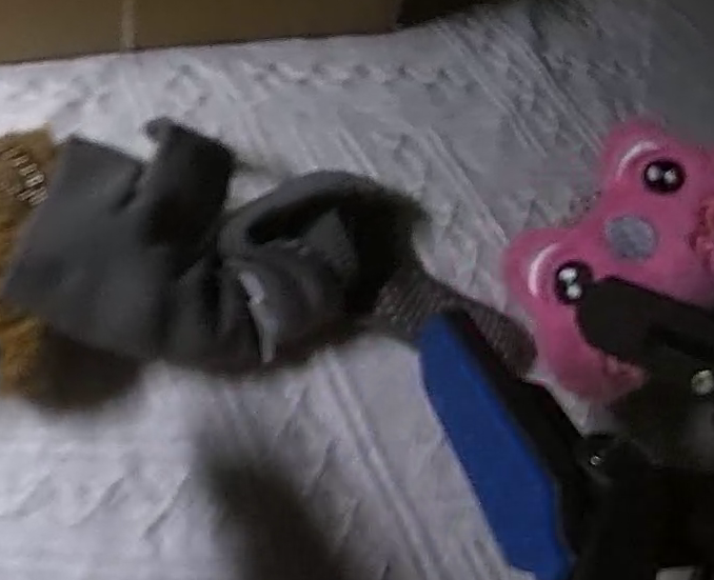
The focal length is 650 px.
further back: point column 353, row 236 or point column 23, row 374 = Point column 353, row 236
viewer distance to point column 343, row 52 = 24.5 centimetres
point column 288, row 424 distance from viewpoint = 17.1 centimetres
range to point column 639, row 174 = 16.0 centimetres
